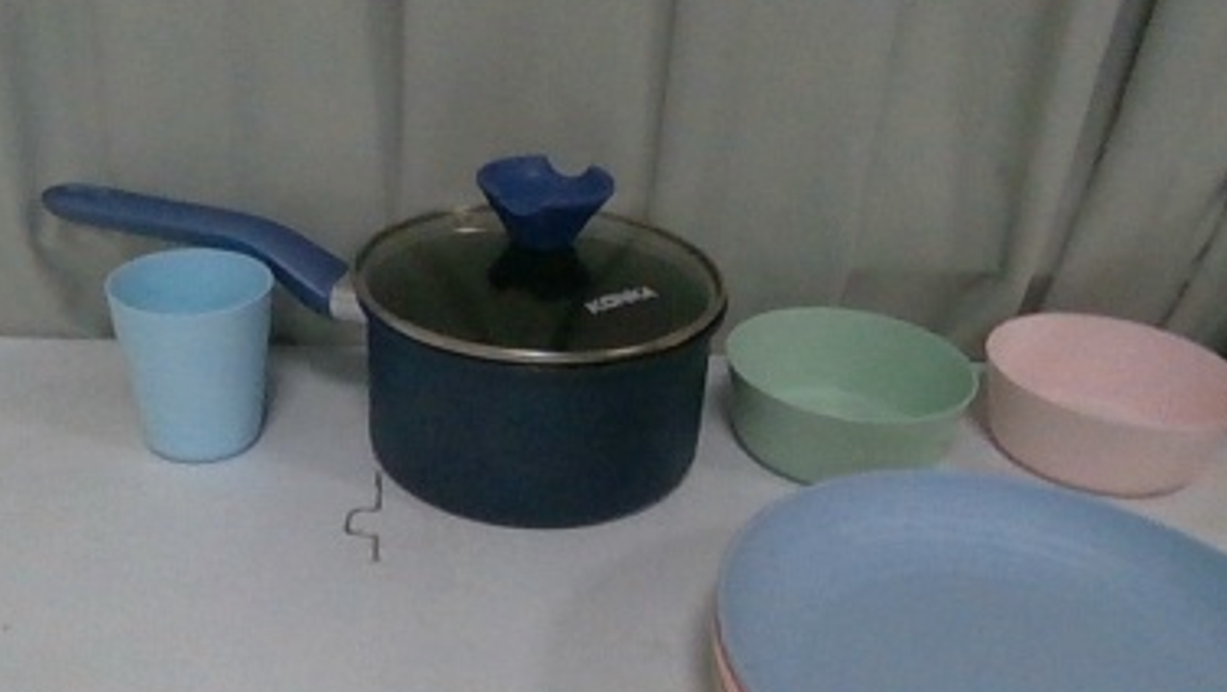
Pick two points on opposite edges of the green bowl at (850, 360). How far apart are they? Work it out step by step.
Real size ≈ 11.6 cm
Opposite edges: (733, 401), (977, 378)
Apparent size = √((977 − 733)² + (401 − 378)²) = 245 px
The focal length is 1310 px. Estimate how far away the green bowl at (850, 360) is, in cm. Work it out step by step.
Distance = focal length × real size ÷ apparent size = 1310 × 11.6 ÷ 245 = 62.0 cm
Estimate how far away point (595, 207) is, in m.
0.566
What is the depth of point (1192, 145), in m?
0.632
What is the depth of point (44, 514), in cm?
58.3
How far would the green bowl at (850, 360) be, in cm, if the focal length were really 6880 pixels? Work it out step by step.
Distance = focal length × real size ÷ apparent size = 6880 × 11.6 ÷ 245 = 325.7 cm
